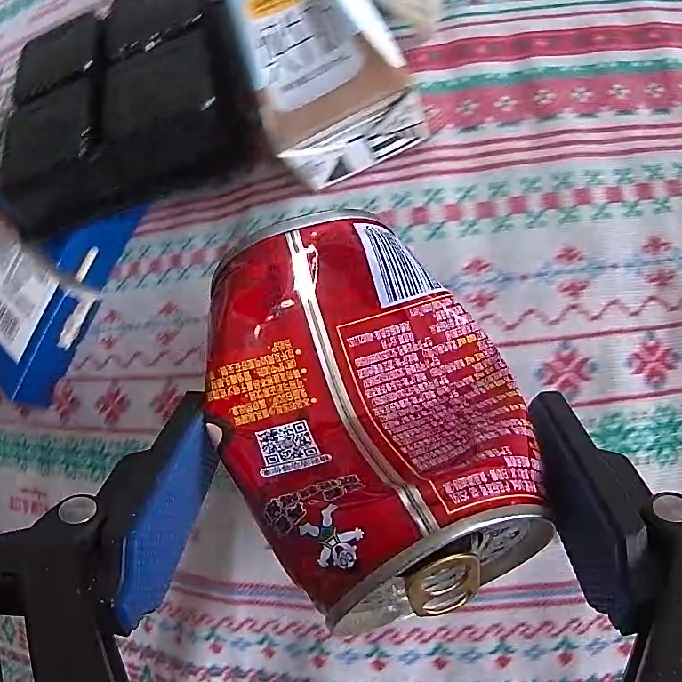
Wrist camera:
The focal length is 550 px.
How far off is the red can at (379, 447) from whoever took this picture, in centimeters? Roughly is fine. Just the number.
9
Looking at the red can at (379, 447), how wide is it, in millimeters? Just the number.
57
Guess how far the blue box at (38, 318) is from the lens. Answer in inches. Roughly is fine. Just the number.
8
